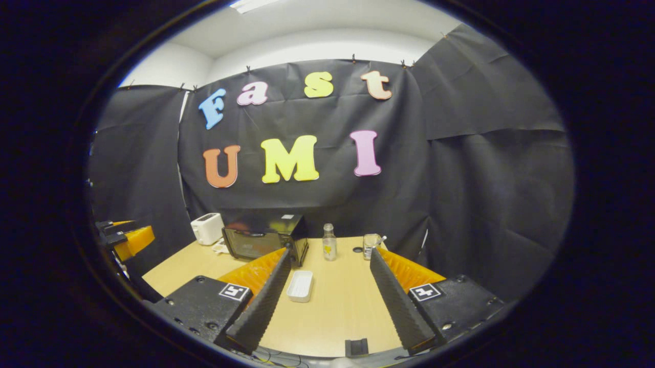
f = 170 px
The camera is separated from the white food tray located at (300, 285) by 450 millimetres.
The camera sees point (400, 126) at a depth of 863 millimetres.
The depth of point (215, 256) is 606 millimetres.
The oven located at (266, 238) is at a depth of 565 millimetres.
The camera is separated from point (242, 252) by 598 millimetres.
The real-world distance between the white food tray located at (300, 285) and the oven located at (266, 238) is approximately 238 millimetres.
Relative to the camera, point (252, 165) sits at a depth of 917 millimetres.
